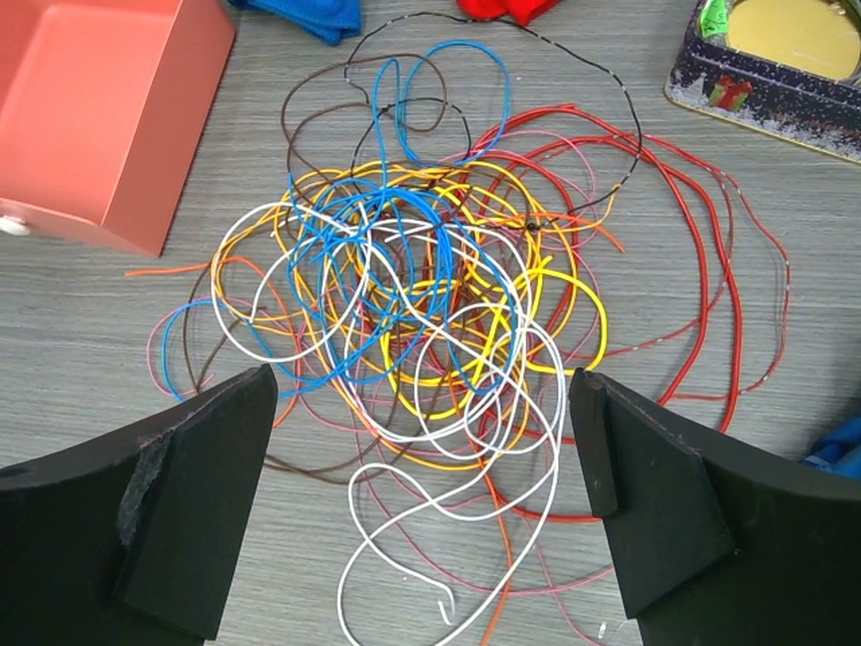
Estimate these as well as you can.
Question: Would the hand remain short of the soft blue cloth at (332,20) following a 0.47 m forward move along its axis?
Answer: no

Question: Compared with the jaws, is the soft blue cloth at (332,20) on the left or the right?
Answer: left

